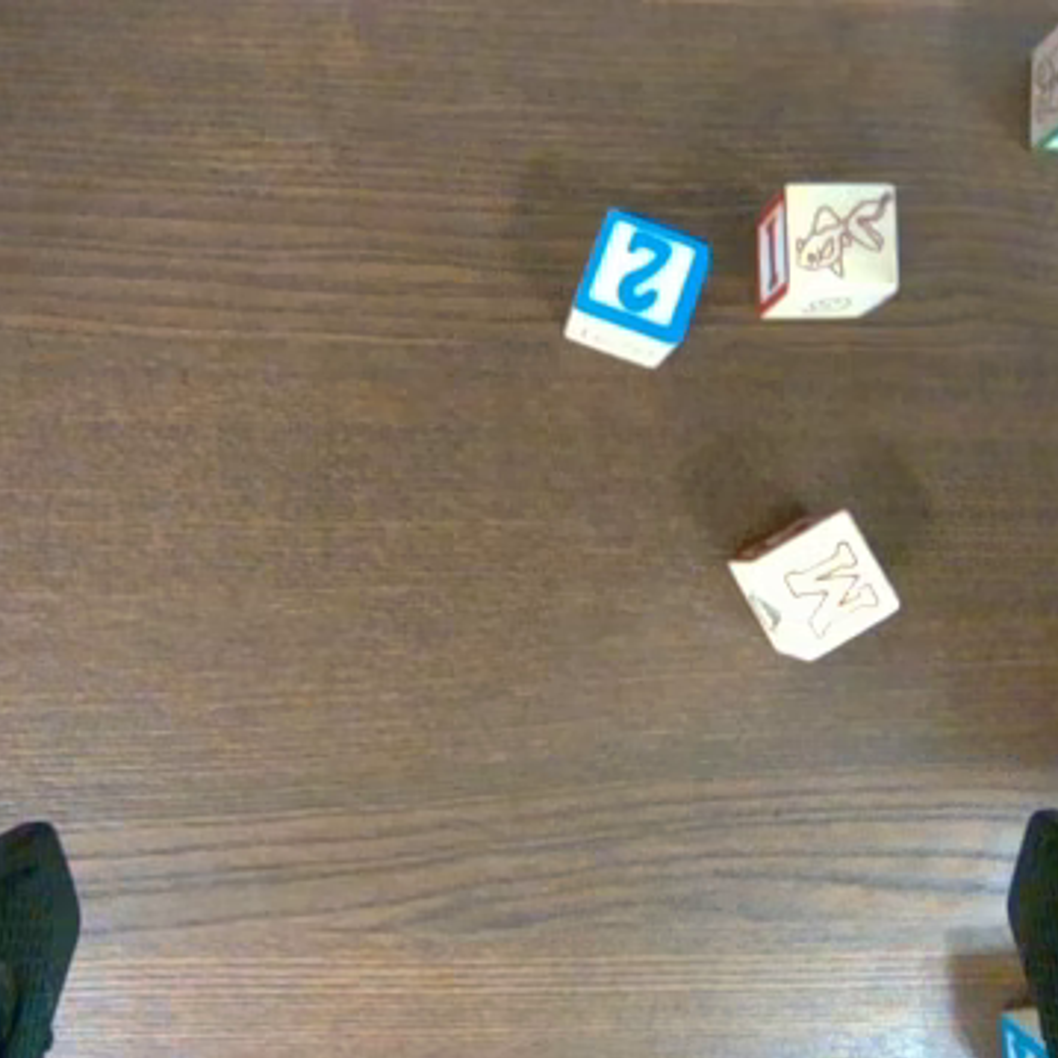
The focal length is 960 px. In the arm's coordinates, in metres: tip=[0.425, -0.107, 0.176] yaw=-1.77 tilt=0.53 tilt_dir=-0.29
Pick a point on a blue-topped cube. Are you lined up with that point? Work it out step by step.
Blue-topped cube: at (649, 263)
Going straight down, the gripper lands at: (510, 691)
Offset right in the image: about 0.034 m
Offset up in the image: about 0.116 m
Image right, in the arm's axes = (cos(yaw), sin(yaw)) = (cos(-1.77), sin(-1.77)) = (-0.198, -0.980)
Image up, in the arm's axes = (-sin(yaw), cos(yaw)) = (0.980, -0.198)
Move = offset right * image right + offset up * image up = 0.034 * (-0.198, -0.980) + 0.116 * (0.980, -0.198) = (0.107, -0.056) m
Goal = tip + move = (0.425, -0.107) + (0.107, -0.056) = (0.532, -0.163) m
Length of the move = sqrt(0.107^2 + (-0.056)^2) = 0.121 m
Lined up (within 0.02 m)? 0.121 >= 0.02, so no
